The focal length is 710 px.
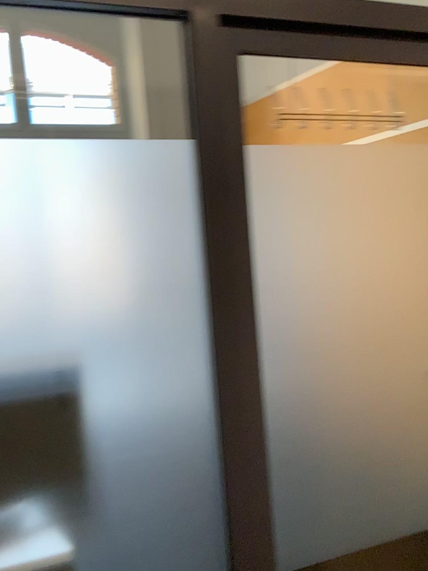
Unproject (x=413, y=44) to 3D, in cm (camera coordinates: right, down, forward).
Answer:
(60, -72, 221)

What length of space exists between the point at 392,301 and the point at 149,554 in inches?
41.8

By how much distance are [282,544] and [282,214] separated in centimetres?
96

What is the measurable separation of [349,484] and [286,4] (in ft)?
4.56

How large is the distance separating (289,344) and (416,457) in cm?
62

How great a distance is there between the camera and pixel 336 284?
6.95 ft

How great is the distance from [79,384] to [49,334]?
145 mm

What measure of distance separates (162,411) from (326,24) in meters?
1.17

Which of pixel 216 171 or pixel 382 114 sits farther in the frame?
pixel 382 114

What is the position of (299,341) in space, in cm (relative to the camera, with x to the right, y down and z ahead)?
(25, 16, 206)

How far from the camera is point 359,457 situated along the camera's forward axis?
2.16 metres

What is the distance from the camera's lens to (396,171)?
2.20 meters

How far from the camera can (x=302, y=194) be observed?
80.9 inches

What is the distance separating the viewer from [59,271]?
5.60 ft

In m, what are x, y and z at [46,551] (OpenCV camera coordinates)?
(-0.41, 0.65, 1.69)

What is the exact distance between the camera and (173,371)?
6.05 ft

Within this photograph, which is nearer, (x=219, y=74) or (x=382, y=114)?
(x=219, y=74)

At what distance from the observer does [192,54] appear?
1846 millimetres

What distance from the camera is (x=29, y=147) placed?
1674 mm

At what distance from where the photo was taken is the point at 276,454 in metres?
2.02
